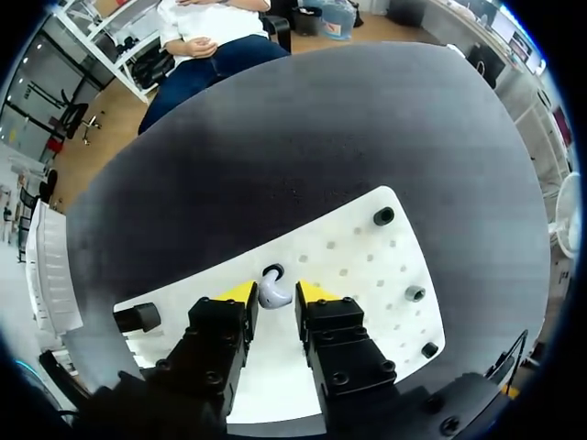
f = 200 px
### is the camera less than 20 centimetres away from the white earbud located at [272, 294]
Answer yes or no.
yes

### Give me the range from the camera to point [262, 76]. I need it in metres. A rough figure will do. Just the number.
0.17

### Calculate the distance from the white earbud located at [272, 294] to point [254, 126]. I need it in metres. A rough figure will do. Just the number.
0.13

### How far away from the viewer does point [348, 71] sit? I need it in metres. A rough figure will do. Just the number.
0.16

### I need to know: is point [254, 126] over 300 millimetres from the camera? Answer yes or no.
no

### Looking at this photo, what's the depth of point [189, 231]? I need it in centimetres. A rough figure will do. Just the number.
15

